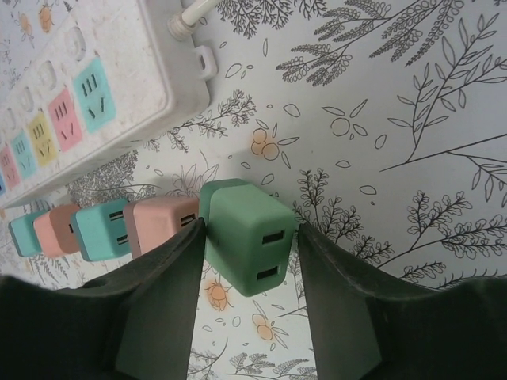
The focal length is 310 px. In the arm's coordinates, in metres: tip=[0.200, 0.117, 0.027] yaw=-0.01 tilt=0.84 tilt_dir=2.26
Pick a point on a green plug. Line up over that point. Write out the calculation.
Green plug: at (249, 229)
Where the gripper would land: (251, 228)
Error right in the image ≈ 0.014 m
Error up in the image ≈ 0.010 m
Image right, in the arm's axes = (cos(yaw), sin(yaw)) = (cos(-0.01), sin(-0.01)) = (1.000, -0.010)
Image up, in the arm's axes = (-sin(yaw), cos(yaw)) = (0.010, 1.000)
Move = error right · image right + error up · image up = 0.014 · (1.000, -0.010) + 0.010 · (0.010, 1.000) = (0.014, 0.010) m
New position = tip + move = (0.200, 0.117) + (0.014, 0.010) = (0.214, 0.127) m
Distance to move = √(0.014² + 0.010²) = 0.017 m
Lined up before moving (within 0.02 m)? 0.017 < 0.02, so yes
